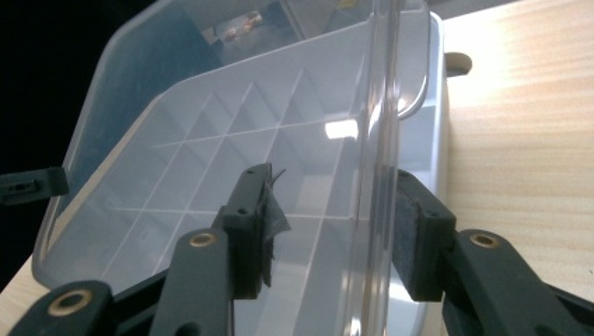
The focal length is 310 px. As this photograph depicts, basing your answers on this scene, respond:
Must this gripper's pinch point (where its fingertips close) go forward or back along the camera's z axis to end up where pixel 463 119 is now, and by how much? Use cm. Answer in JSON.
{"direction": "forward", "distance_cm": 12.9}

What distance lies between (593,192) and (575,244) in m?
0.035

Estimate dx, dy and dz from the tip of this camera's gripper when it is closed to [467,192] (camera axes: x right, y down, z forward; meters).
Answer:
(0.108, 0.008, 0.094)

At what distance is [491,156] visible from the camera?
8.41 inches

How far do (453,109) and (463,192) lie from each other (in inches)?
3.14

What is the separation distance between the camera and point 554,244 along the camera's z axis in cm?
16.8

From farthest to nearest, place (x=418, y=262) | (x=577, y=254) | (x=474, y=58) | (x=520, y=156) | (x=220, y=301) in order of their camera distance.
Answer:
(x=474, y=58), (x=520, y=156), (x=577, y=254), (x=418, y=262), (x=220, y=301)

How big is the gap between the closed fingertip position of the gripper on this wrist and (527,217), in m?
0.148

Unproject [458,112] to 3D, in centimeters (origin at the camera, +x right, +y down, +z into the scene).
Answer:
(13.3, -4.6, 24.6)

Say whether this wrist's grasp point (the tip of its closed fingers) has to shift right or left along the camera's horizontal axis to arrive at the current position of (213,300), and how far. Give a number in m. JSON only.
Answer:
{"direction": "left", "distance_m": 0.024}

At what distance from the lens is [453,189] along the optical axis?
212 mm

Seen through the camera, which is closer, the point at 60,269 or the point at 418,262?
the point at 418,262

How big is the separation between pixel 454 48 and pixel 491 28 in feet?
0.115

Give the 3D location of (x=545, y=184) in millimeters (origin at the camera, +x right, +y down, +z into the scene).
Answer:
(155, 9, 187)

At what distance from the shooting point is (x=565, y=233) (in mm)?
168

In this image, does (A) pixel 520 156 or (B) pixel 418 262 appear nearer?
(B) pixel 418 262

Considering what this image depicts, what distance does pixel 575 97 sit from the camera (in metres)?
0.209

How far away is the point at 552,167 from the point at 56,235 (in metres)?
0.375

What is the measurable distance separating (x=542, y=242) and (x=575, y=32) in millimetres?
182

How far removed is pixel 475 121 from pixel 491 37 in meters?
0.102

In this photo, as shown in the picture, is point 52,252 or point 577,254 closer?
point 577,254

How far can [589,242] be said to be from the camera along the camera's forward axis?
0.529 ft

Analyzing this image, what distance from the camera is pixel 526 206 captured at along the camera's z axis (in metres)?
0.185

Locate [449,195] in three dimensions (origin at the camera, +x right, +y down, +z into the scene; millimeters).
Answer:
(107, 18, 211)

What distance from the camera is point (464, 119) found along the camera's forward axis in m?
0.240

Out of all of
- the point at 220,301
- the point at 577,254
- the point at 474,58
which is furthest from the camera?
the point at 474,58

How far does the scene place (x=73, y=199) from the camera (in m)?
0.263
